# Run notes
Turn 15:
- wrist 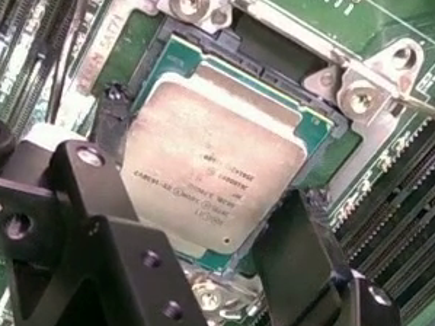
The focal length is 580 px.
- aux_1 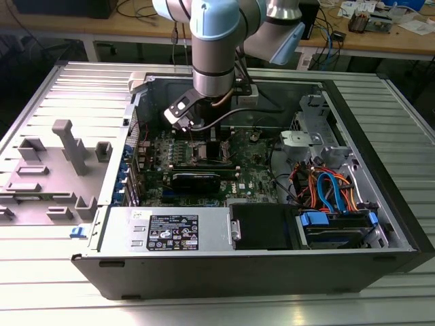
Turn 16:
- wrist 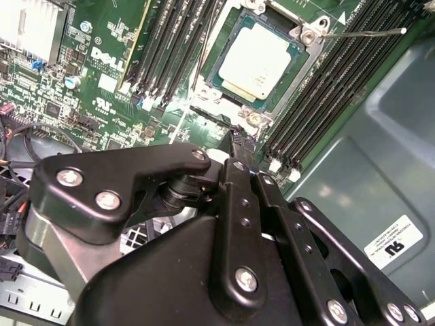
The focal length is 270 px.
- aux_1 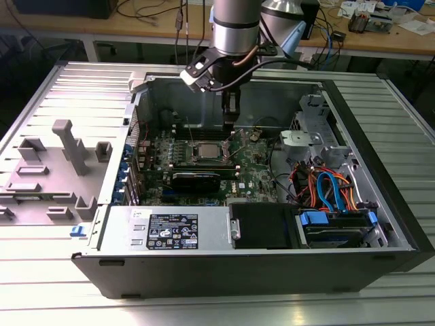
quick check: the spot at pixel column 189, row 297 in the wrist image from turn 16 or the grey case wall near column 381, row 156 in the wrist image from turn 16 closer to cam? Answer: The spot at pixel column 189, row 297 in the wrist image from turn 16 is closest.
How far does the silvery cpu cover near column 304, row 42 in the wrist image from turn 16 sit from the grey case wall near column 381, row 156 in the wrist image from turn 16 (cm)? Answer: 9.3 cm
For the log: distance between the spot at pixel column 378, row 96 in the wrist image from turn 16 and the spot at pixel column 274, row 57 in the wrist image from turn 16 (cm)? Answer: Straight line: 8.8 cm.
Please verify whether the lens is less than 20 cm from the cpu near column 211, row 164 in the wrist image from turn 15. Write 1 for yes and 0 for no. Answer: 1
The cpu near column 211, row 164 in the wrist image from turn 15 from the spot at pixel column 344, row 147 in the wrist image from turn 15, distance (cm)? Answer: Just about 3.5 cm.
